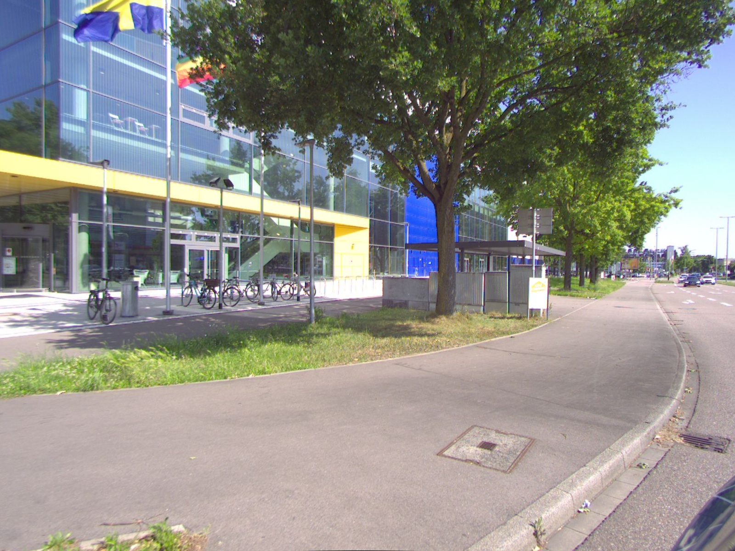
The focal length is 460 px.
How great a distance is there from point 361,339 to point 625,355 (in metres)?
4.62

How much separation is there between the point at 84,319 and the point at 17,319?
1.62m

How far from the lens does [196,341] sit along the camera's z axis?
8.61 metres

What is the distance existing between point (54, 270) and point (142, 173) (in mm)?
5551

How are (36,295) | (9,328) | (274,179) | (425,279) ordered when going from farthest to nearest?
(274,179) → (36,295) → (425,279) → (9,328)

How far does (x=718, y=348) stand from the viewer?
9.66 meters

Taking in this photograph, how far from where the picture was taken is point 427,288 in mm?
16483

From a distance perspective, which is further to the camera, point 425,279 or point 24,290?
point 24,290

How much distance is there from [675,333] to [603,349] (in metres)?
4.40

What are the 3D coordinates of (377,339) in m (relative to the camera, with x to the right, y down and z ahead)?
(0.20, 1.17, 8.71)

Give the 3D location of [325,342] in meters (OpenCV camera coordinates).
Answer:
(-0.73, 1.15, 8.08)

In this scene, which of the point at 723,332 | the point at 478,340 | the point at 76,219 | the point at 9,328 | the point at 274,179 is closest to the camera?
the point at 478,340

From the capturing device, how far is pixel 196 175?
44.1 metres

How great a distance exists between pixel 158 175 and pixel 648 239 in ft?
163

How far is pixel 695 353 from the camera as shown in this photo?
914cm

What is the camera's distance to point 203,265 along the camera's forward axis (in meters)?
25.1

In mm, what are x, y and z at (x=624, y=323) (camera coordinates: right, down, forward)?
(7271, 1306, 12992)

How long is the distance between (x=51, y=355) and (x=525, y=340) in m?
8.37

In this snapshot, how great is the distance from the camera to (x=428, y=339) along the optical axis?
28.6 feet

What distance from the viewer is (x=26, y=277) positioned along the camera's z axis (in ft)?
82.9

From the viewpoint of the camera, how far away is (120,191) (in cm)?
2051

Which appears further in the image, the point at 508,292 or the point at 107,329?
the point at 508,292
